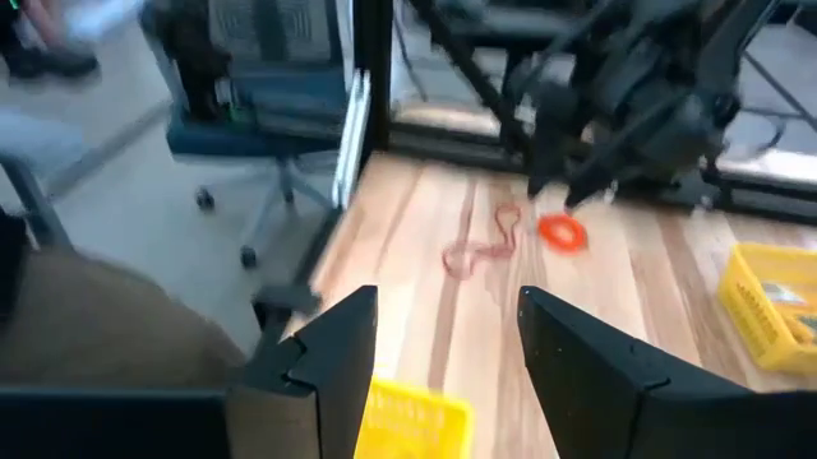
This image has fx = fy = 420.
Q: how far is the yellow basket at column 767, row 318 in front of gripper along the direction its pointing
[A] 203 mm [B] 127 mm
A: A
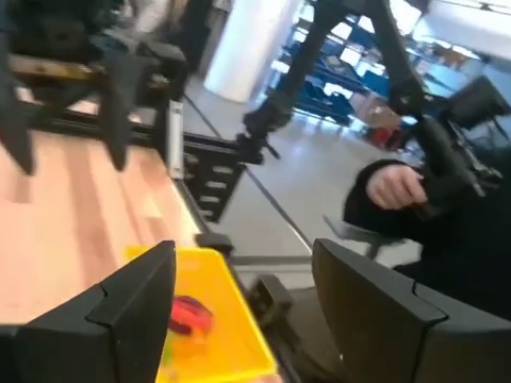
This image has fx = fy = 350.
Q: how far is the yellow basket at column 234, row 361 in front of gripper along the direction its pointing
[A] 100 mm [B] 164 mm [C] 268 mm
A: B
